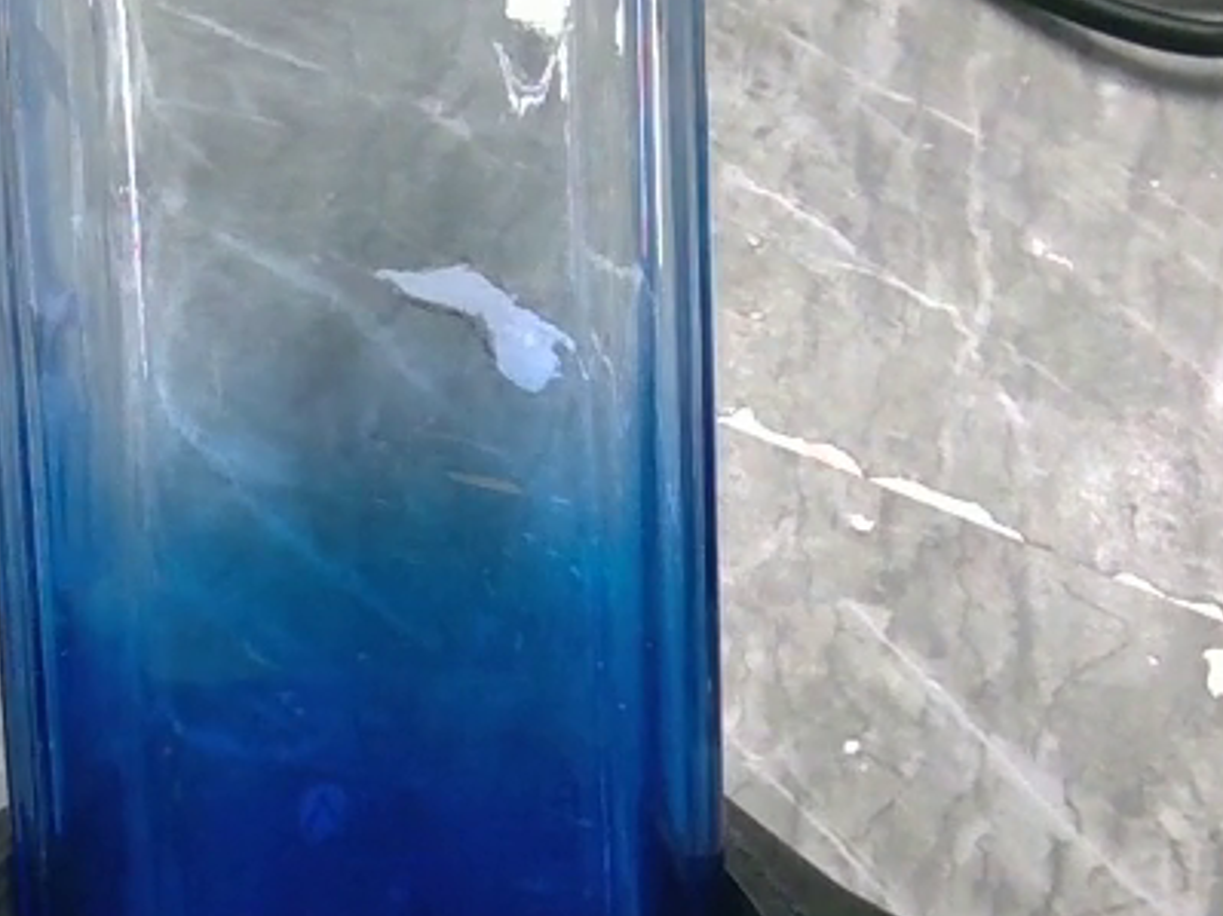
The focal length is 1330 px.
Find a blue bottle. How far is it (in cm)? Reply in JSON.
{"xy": [341, 127], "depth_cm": 10.1}
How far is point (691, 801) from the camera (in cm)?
10.9
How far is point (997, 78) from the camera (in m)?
0.231
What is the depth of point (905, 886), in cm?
20.2
